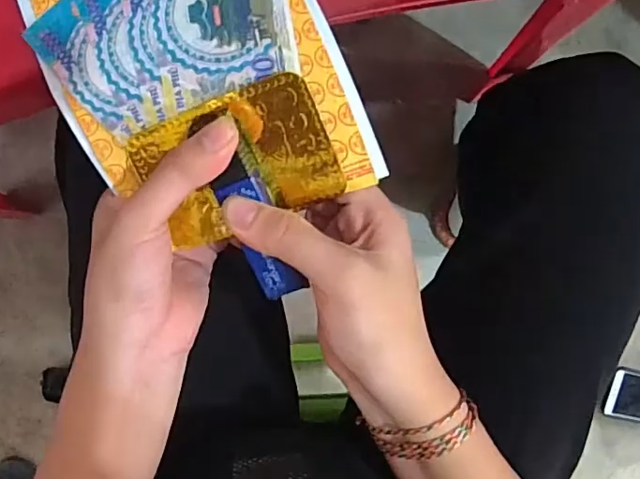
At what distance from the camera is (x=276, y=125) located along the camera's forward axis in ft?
0.876

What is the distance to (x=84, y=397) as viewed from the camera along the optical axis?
0.258m

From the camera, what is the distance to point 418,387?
26.8 centimetres

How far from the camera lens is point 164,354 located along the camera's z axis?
0.884ft

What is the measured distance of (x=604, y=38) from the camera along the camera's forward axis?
29.21 inches

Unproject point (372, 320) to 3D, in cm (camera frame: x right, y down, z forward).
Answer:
(2.4, 3.6, 25.5)

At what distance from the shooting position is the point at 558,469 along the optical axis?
1.187 ft

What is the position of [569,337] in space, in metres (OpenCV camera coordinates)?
(0.150, 0.053, 0.319)

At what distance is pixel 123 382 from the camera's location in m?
0.259

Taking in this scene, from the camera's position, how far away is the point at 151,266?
0.251 metres

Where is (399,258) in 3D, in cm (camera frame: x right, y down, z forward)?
(3.7, 0.8, 27.1)

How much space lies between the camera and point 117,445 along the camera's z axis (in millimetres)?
265
